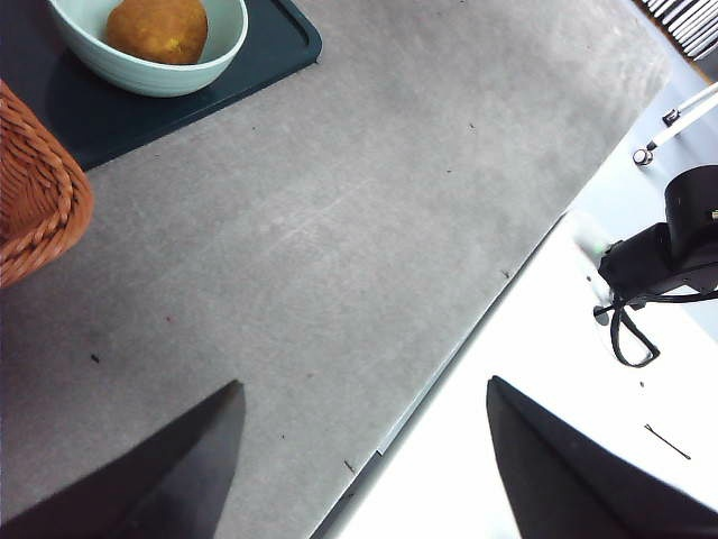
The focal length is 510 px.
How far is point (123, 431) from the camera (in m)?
0.267
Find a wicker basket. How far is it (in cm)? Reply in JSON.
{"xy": [46, 193], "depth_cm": 24.5}
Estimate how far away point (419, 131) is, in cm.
46.8
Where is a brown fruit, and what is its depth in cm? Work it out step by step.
Position in the image: (155, 30)
Edges: (107, 32), (206, 32)
Apparent size = 206 - 107 = 99 px
Real size ~ 6.1 cm
Distance from the camera = focal length * real size / apparent size = 510 * 6.1 / 99 = 31.4 cm
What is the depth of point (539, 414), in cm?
10.0
